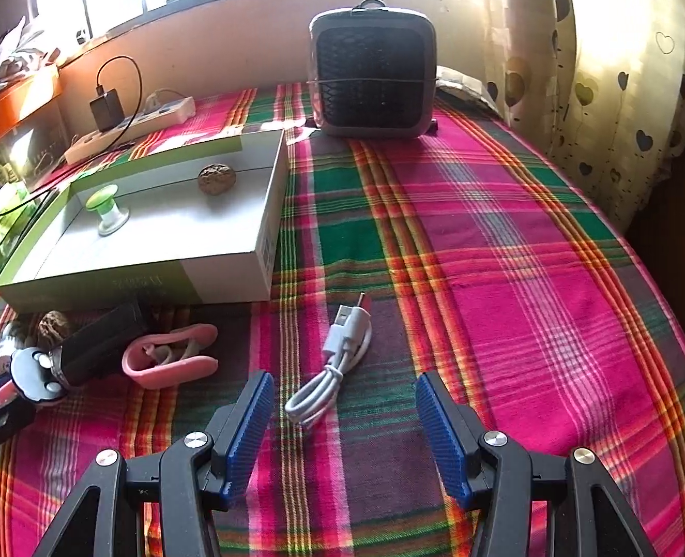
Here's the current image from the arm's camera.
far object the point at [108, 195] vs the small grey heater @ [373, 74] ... the small grey heater @ [373, 74]
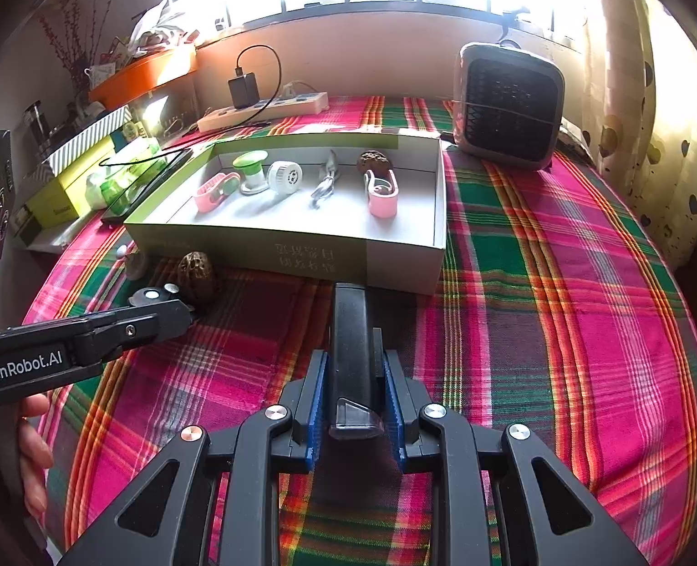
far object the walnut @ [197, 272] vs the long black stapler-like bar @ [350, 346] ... the walnut
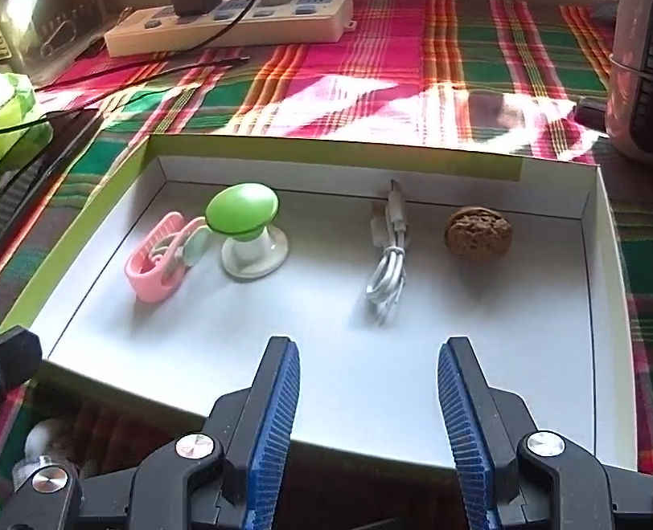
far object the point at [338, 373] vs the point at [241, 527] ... the point at [338, 373]
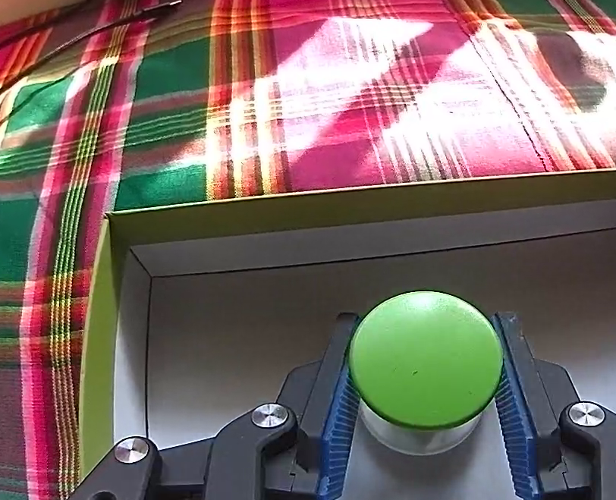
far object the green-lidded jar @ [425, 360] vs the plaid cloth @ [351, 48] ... the plaid cloth
